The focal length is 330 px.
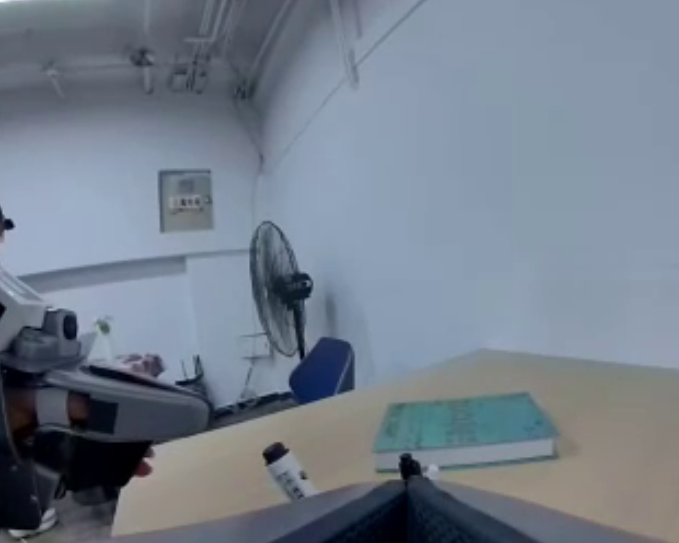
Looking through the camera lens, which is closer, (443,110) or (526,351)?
(526,351)

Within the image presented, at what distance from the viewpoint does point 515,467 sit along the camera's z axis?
0.328 metres

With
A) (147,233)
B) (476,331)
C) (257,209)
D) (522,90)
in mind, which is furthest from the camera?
(257,209)

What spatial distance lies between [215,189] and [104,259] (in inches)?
44.02

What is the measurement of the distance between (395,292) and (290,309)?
0.754 metres

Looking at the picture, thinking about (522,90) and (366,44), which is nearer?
(522,90)

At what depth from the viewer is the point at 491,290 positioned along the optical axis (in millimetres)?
961

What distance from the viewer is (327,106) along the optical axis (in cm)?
186.8

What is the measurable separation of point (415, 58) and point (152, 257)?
8.310 feet

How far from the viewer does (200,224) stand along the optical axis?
115.95 inches

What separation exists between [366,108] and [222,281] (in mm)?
2075

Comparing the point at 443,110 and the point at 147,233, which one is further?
the point at 147,233

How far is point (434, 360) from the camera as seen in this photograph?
4.030 feet

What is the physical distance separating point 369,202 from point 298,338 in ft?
2.952

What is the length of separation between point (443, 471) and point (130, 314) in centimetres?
300.5

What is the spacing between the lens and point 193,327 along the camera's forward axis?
288.3cm

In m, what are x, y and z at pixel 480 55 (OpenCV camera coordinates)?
(0.418, -0.709, 0.919)

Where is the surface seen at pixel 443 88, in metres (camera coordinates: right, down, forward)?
(0.342, -0.659, 1.076)

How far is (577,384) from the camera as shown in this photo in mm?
537

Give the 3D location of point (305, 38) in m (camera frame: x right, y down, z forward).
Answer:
(-0.284, -1.599, 2.113)

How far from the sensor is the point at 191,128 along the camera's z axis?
2942mm

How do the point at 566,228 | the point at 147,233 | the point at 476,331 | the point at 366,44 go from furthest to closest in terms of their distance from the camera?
the point at 147,233 → the point at 366,44 → the point at 476,331 → the point at 566,228

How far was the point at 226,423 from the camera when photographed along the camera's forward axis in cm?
259.0
